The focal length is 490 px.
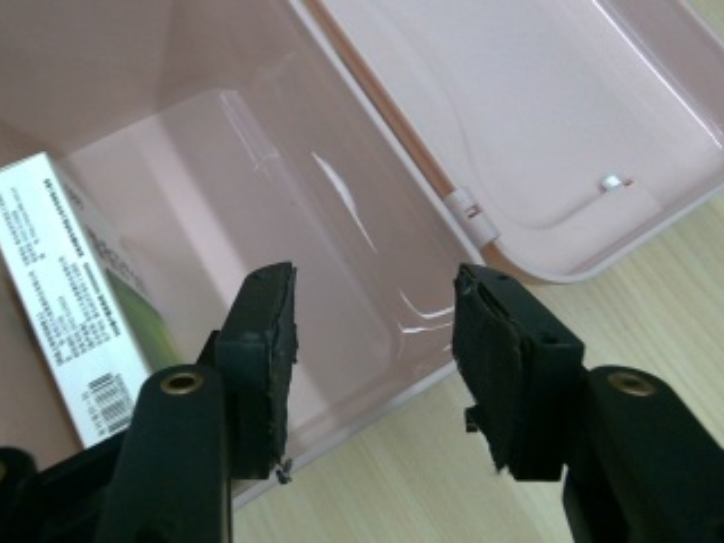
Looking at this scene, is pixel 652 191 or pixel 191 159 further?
pixel 191 159

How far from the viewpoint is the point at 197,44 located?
26.1 cm

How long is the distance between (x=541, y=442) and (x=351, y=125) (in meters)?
0.136

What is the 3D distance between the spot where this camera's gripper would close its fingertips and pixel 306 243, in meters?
0.173

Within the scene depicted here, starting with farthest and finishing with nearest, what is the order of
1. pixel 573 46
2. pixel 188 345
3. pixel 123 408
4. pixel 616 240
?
pixel 188 345
pixel 573 46
pixel 616 240
pixel 123 408

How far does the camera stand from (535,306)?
0.087 m

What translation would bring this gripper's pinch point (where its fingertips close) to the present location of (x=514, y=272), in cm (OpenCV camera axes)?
(4.8, -0.8, 5.2)

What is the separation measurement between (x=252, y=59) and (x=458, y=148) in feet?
0.430

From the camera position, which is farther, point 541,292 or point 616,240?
point 541,292

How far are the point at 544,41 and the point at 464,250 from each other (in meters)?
0.139

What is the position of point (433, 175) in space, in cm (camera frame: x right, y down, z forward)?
(2.3, -3.2, 16.6)

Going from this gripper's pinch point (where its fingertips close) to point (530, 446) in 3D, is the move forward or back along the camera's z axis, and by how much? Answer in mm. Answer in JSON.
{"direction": "back", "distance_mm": 34}

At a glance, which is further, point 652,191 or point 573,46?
point 573,46

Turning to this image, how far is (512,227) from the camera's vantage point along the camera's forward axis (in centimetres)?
19.1

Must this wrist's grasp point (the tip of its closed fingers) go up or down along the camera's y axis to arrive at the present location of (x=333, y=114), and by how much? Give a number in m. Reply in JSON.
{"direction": "up", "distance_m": 0.071}

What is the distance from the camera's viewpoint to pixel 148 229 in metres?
0.274

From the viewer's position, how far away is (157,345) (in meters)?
0.204

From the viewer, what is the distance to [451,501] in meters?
0.256

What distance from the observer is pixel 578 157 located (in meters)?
0.218

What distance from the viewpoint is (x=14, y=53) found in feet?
0.676

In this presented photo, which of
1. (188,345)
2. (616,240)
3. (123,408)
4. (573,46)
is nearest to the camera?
(123,408)

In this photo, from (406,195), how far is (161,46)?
0.556ft

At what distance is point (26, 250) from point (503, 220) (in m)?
0.179

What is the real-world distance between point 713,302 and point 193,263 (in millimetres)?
308

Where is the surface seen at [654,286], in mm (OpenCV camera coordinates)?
(175, 9, 304)

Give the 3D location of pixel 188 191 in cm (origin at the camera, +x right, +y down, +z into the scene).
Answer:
(-10.2, -4.7, 28.2)

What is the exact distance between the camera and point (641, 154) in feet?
0.733
